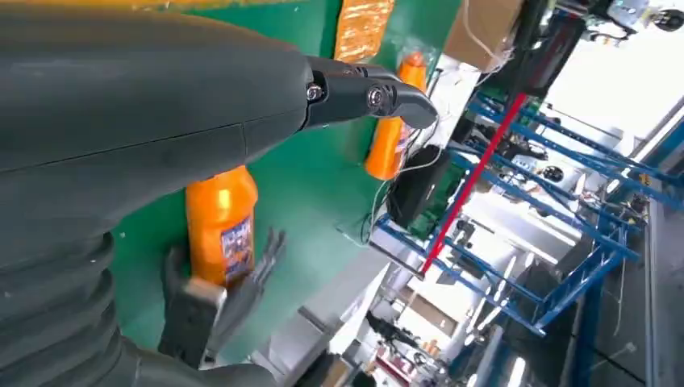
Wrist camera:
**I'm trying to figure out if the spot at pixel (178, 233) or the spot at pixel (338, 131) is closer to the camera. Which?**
The spot at pixel (178, 233).

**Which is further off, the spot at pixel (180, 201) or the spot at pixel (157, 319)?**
The spot at pixel (157, 319).

